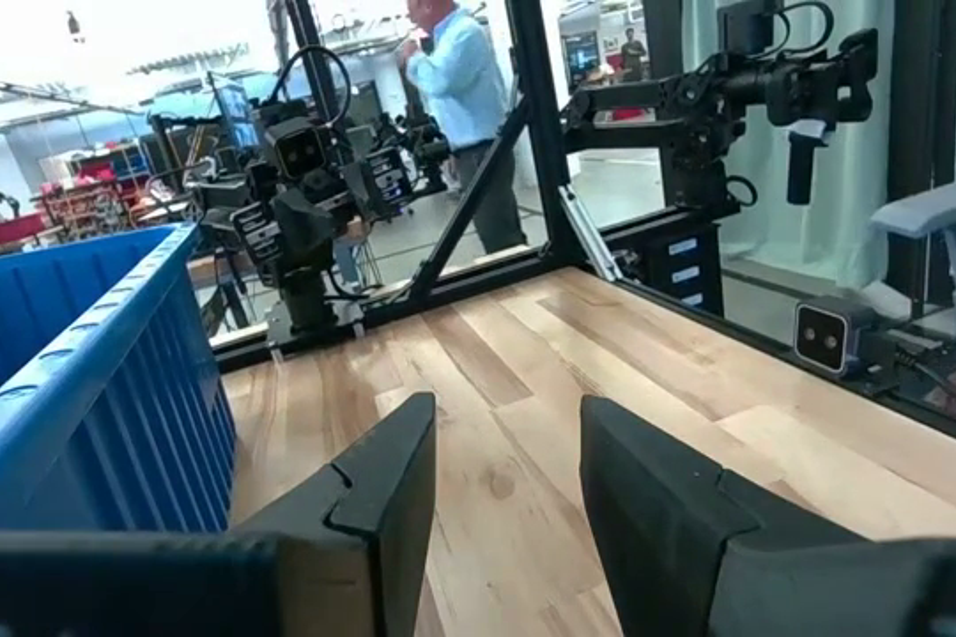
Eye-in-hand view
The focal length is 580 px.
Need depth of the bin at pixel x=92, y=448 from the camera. Around 20.6 centimetres
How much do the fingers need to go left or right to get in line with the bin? 14.5 centimetres to the left
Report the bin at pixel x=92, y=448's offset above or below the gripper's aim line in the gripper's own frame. 5.7 centimetres down
